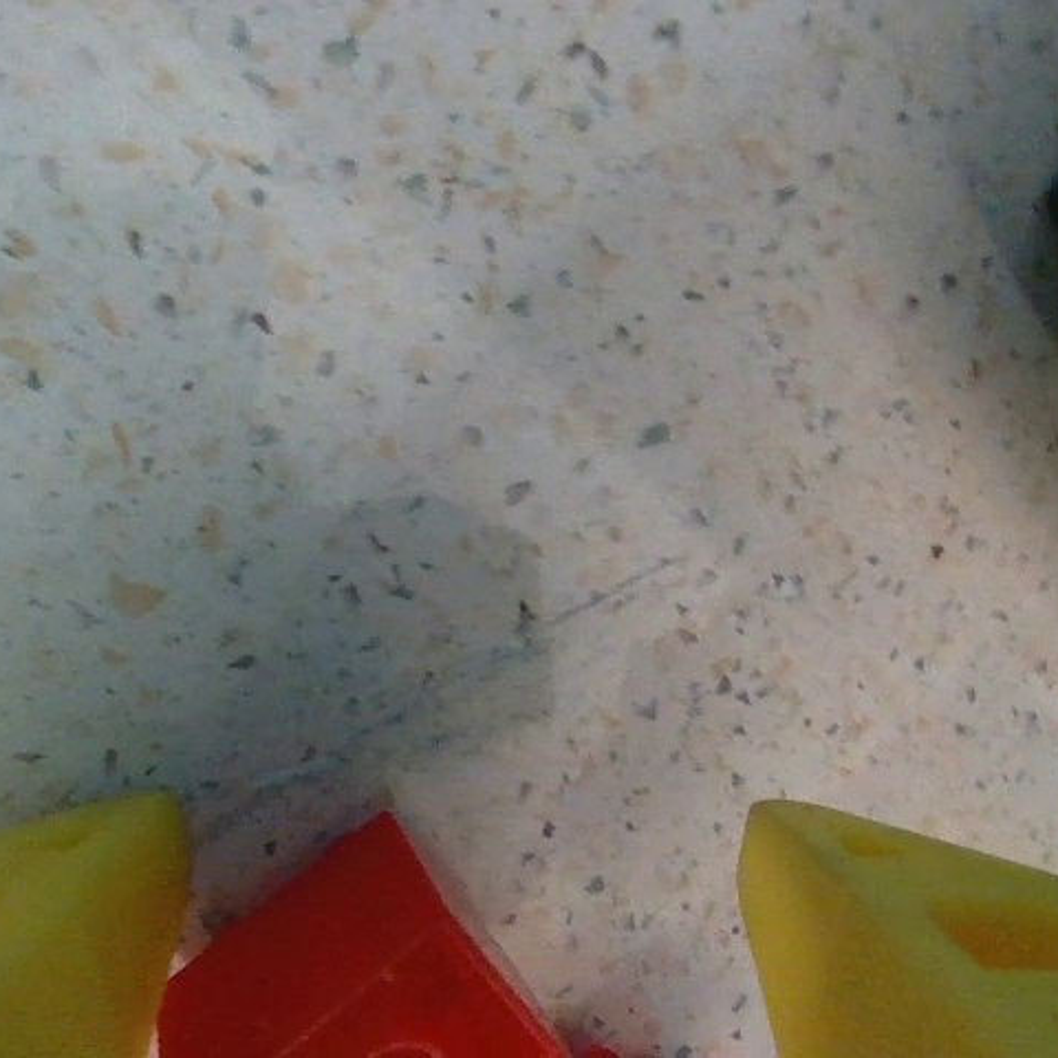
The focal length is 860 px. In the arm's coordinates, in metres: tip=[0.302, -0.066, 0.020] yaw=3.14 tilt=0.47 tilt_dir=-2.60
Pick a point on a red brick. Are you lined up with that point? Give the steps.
Red brick: pixel (338, 959)
Spot straight below the gripper: (423, 790)
Error right in the image ≈ -0.015 m
Error up in the image ≈ -0.009 m
Image right, in the arm's axes = (cos(yaw), sin(yaw)) = (cos(3.14), sin(3.14)) = (-1.000, 0.002)
Image up, in the arm's axes = (-sin(yaw), cos(yaw)) = (-0.002, -1.000)
Move = error right * image right + error up * image up = -0.015 * (-1.000, 0.002) + (-0.009) * (-0.002, -1.000) = (0.015, 0.009) m
New position = tip + move = (0.302, -0.066) + (0.015, 0.009) = (0.317, -0.057) m
Length of the move = sqrt(0.015^2 + 0.009^2) = 0.017 m
Lined up (within 0.02 m)? 0.017 < 0.02, so yes
